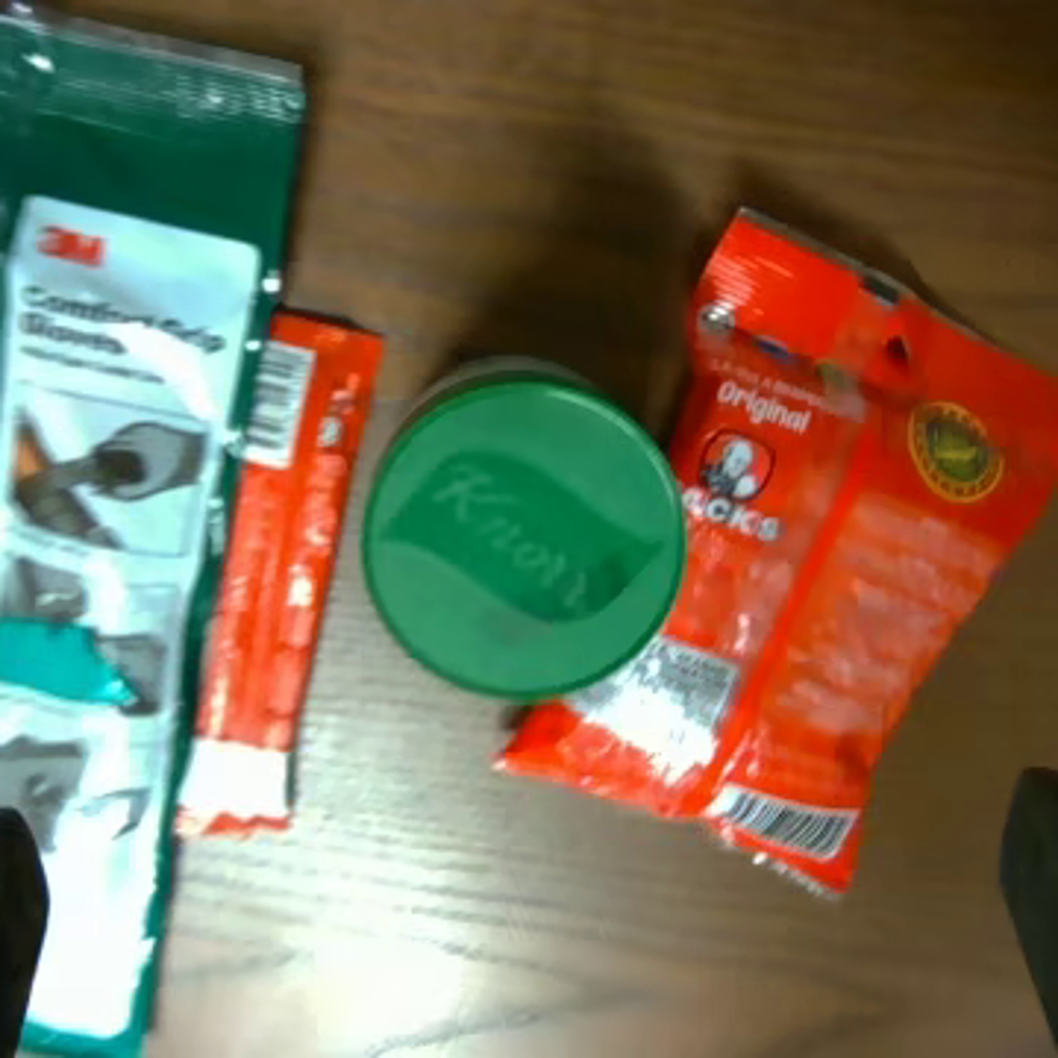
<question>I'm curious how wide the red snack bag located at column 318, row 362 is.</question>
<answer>It's about 2.8 centimetres across.</answer>
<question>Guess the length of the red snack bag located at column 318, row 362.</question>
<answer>Roughly 15.3 centimetres.</answer>
